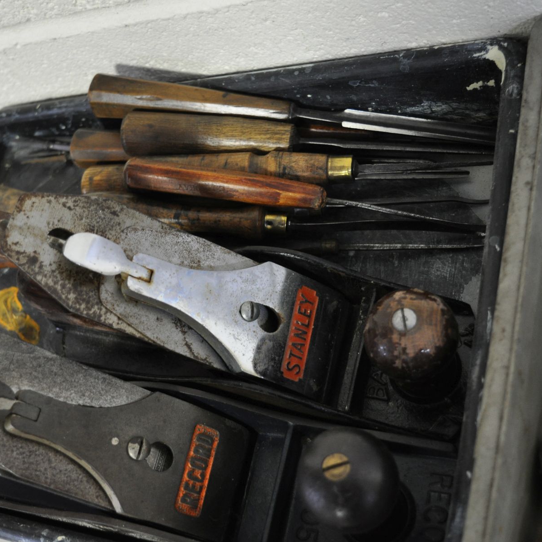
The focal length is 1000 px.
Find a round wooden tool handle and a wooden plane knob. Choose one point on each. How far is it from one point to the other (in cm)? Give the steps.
Round wooden tool handle: pixel (221, 184), depth ≈ 54.8 cm
Wooden plane knob: pixel (414, 343), depth ≈ 45.4 cm
Gap in the image plane ≈ 11.7 cm
Depth gap = 54.8 − 45.4 = 9.4 cm
Total distance = √(gap in the image plane² + depth gap²) = √(11.7² + 9.4²) = 15.0 cm
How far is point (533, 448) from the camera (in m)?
0.453
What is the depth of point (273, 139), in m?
0.566
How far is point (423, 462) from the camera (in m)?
0.488
